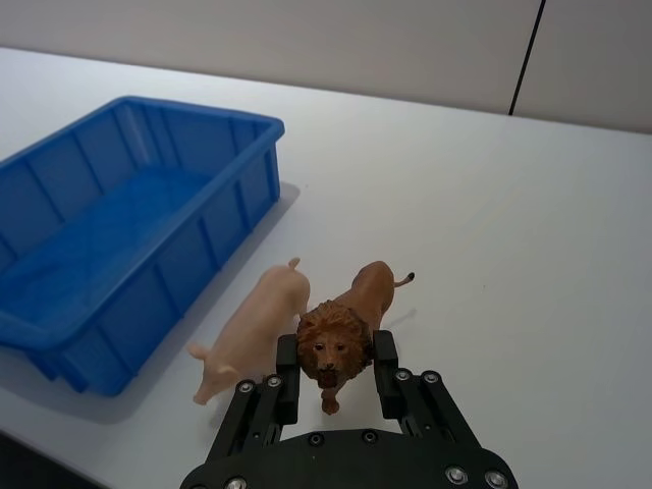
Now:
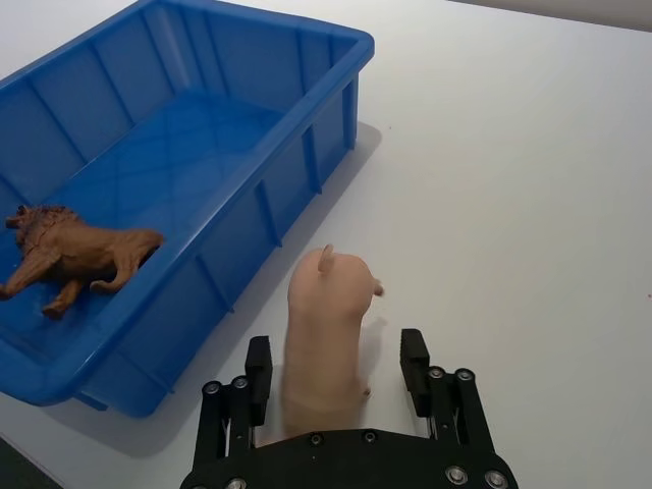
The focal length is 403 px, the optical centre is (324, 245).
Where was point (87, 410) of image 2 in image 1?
[66, 397]
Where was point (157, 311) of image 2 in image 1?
[127, 303]
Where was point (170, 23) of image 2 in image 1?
[134, 116]
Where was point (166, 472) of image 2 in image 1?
[131, 432]
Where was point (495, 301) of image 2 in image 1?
hidden
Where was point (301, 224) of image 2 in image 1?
[237, 256]
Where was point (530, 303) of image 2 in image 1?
[404, 296]
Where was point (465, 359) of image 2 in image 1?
hidden
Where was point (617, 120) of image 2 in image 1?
[471, 172]
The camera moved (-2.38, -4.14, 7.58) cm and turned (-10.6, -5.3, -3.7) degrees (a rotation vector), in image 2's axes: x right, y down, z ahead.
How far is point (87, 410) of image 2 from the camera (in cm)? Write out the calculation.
Match in image 1: (66, 397)
Lens distortion: small
Without the rotation = (66, 397) rotated by (10.6, 5.3, 3.7) degrees = (120, 297)
Shift in y = 297 - 410 = -113 px
Pixels from centre = 297 - 245 = 52 px
Depth = (focal length × move down - pixels from centre × move ahead) / shift = (403 × (-4.14) - 52 × 7.58) / (-113) = (-1668.42 - 394.16) / (-113) = -2062.58 / (-113) = 18.3 cm
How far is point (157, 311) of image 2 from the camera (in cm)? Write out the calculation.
Match in image 1: (127, 303)
Lens distortion: small
Without the rotation = (127, 303) rotated by (10.6, 5.3, 3.7) degrees = (172, 216)
Shift in y = 216 - 311 = -95 px
Pixels from centre = 216 - 245 = -29 px
Depth = (focal length × move down - pixels from centre × move ahead) / shift = (403 × (-4.14) - (-29) × 7.58) / (-95) = (-1668.42 - (-219.82)) / (-95) = -1448.6 / (-95) = 15.2 cm
